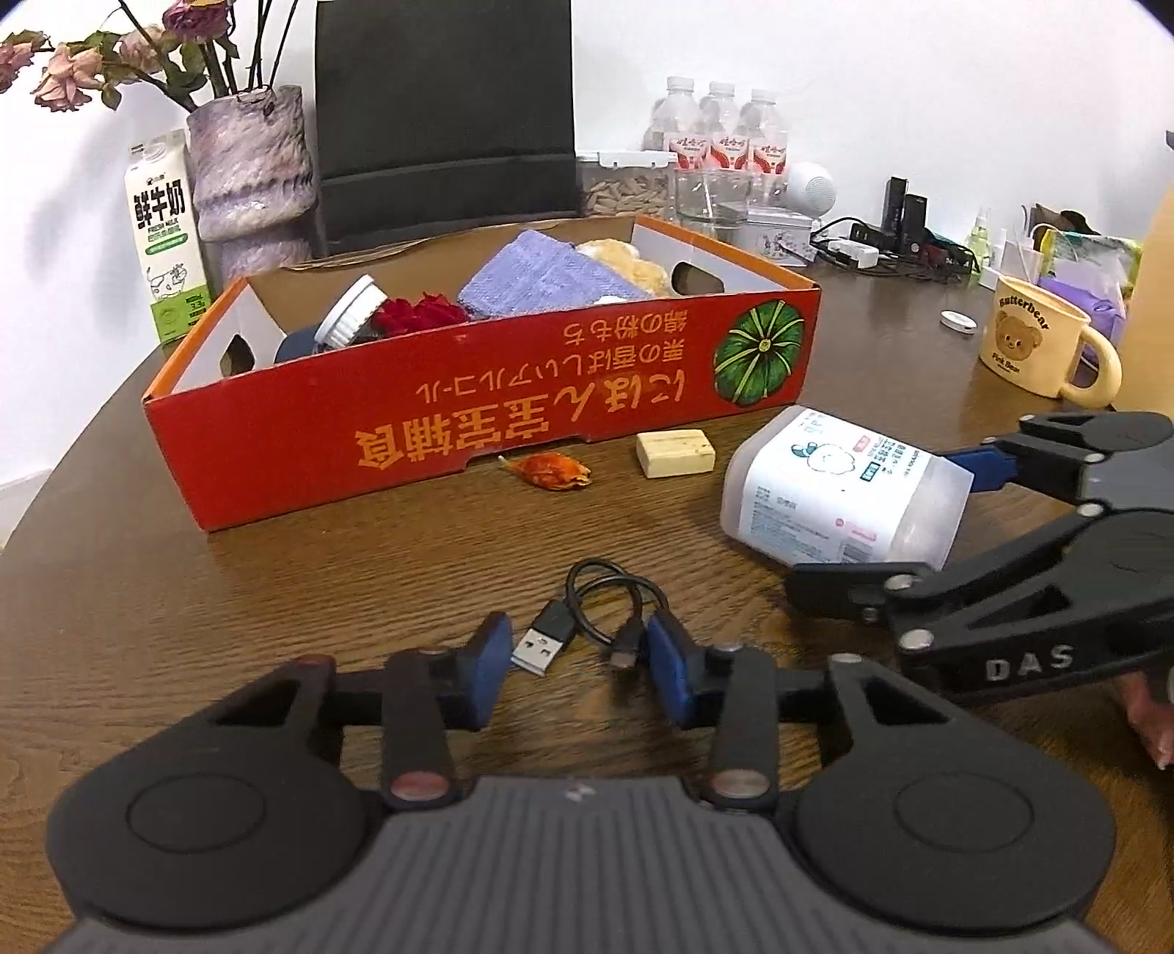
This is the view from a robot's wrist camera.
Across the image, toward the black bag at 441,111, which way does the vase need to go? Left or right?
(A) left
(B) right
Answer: B
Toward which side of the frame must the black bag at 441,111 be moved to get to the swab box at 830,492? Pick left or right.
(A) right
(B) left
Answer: A
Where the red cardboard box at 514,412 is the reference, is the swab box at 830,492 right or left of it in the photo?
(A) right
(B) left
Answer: A
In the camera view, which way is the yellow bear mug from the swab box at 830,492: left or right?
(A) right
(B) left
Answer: A
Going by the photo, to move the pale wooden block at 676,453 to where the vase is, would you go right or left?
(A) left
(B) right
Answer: A
